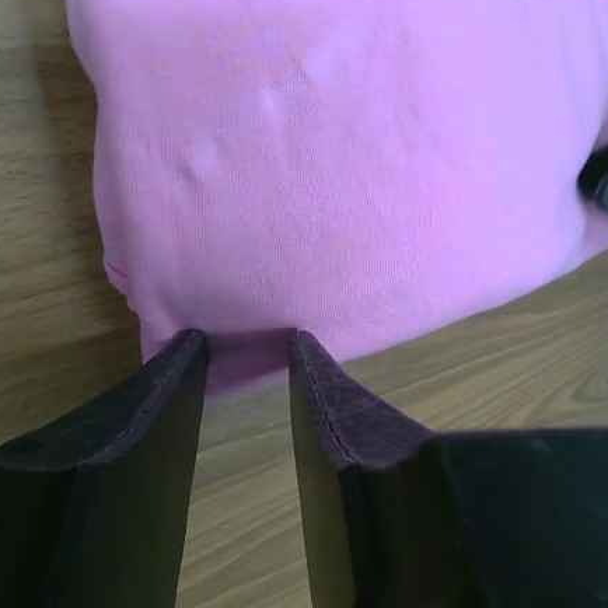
how far do I still have to push forward to be even with the pink cloth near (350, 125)
1. 2.4 centimetres 2. 4.5 centimetres 3. 0.7 centimetres 4. 1.3 centimetres
2. 4.5 centimetres
Lateral offset direction of the pink cloth relative to the TCP: left or right?
1. right 2. left
1. right
